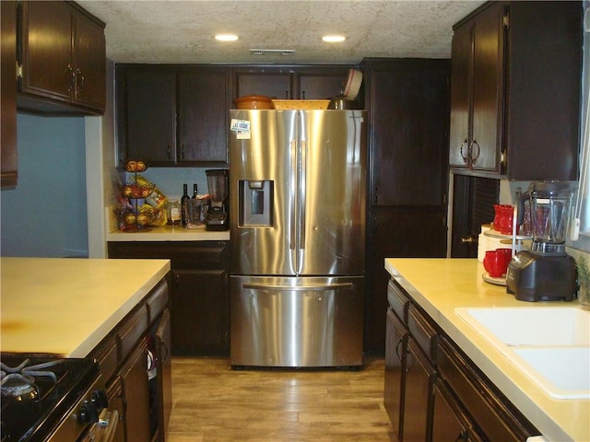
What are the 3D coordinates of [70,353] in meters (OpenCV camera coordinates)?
(-0.59, 0.35, 1.50)

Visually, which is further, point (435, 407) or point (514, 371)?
point (435, 407)

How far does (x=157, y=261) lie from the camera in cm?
284

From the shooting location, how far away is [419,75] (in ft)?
12.6

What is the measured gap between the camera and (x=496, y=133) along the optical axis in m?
2.33

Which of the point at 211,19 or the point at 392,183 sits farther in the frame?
the point at 392,183

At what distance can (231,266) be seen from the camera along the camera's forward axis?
146 inches

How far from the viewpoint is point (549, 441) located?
116cm

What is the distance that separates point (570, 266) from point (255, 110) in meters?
2.10

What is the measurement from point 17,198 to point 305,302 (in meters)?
2.12

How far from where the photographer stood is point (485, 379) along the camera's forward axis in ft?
5.08

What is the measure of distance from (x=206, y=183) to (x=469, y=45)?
2.37m

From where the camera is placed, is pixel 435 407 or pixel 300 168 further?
pixel 300 168

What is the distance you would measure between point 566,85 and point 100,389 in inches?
78.8

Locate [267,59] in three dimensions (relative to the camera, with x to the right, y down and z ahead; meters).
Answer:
(-0.19, -1.10, 3.86)

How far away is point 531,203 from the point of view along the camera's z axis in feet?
7.38

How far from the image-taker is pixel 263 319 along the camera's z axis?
371 centimetres

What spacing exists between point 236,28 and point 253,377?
7.05 ft

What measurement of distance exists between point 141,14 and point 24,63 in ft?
2.65

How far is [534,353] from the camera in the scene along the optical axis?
1.61 m

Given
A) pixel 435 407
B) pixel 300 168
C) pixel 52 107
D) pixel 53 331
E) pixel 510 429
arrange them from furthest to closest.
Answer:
pixel 300 168 → pixel 52 107 → pixel 435 407 → pixel 53 331 → pixel 510 429

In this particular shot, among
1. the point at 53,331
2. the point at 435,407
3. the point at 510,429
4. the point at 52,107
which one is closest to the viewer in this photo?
the point at 510,429

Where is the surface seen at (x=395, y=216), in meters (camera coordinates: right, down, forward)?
(0.70, -0.03, 3.94)
